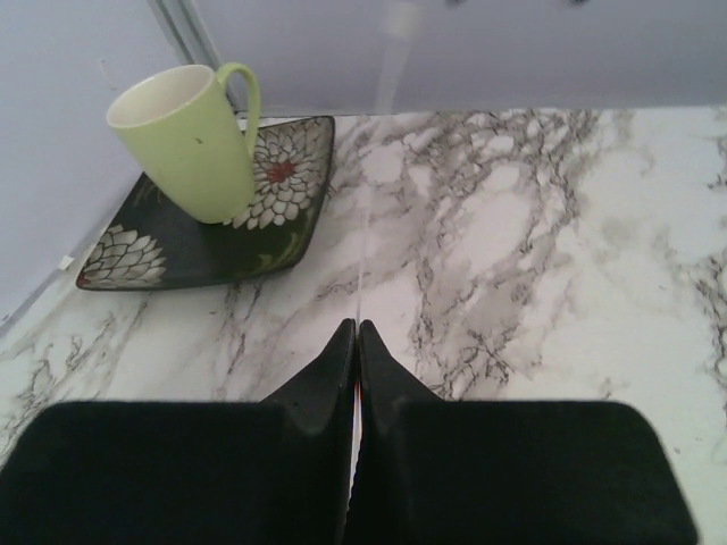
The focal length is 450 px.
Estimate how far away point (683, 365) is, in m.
0.220
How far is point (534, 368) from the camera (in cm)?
23.7
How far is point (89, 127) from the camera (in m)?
0.456
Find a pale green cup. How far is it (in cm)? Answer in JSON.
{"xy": [175, 122], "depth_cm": 29.2}
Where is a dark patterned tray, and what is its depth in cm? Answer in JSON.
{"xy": [152, 246], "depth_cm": 37.2}
